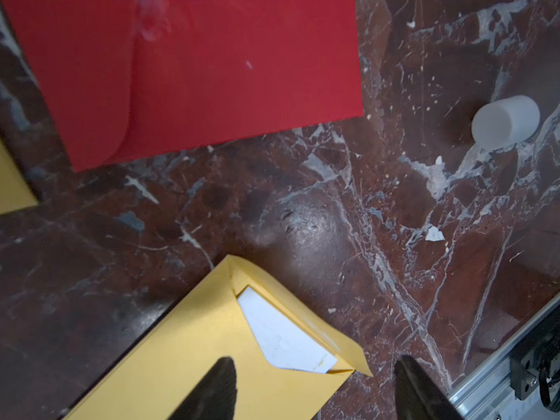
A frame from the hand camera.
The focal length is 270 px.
A grasp on the white cap at column 505, row 123 requires a jaw opening of about 2.2 cm.
From the viewpoint of this photo, the white cap at column 505, row 123 is 13.9 cm away.
